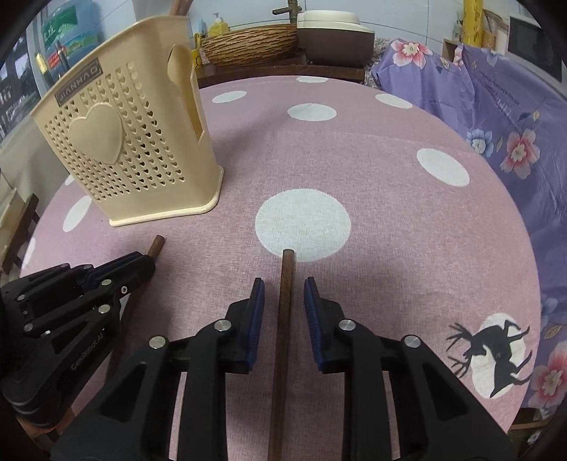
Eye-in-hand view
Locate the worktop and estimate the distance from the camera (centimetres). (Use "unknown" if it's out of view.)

(390, 213), 16.1 cm

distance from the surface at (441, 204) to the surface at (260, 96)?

~33.9 cm.

